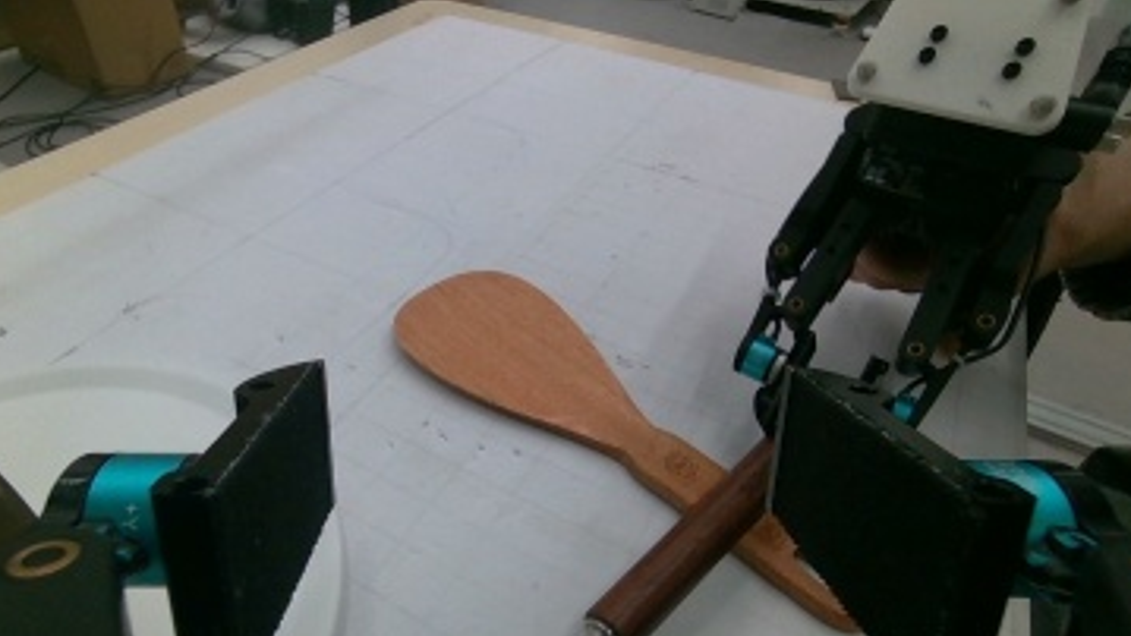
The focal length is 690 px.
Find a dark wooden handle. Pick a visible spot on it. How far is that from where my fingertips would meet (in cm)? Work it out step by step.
Where the fingertips would meet: at (543, 418), depth ≈ 11.4 cm
Dark wooden handle: at (650, 590), depth ≈ 20.5 cm
Forward = object depth - fingertip depth = 20.5 - 11.4 = 9.1 cm
Right of the fingertips ≈ 4.0 cm
Down from the fingertips ≈ 5.8 cm
Total distance = √(forward² + right² + down²) = √(9.1² + 4.0² + 5.8²) = 11.5 cm
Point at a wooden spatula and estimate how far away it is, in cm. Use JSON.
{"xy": [486, 335], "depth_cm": 30.8}
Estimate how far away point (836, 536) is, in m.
0.09
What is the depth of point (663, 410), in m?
0.29
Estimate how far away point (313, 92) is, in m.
0.52
